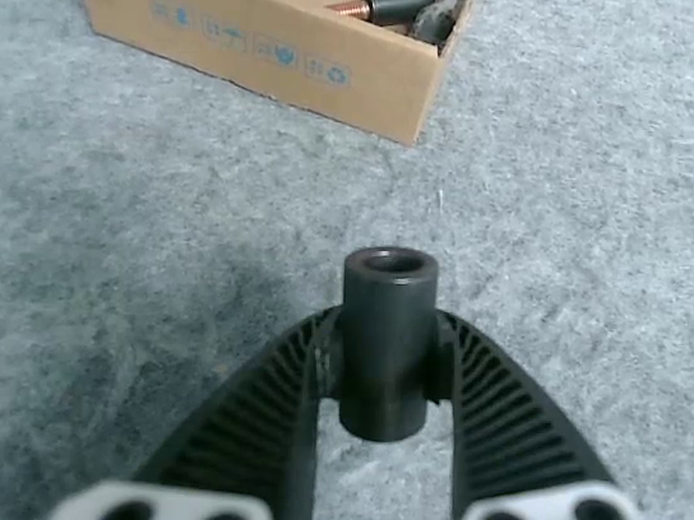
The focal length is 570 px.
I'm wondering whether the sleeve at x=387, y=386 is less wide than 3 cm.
yes
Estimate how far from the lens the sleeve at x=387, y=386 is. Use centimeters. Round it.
approx. 12 cm
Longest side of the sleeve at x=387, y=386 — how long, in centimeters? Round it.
approx. 4 cm
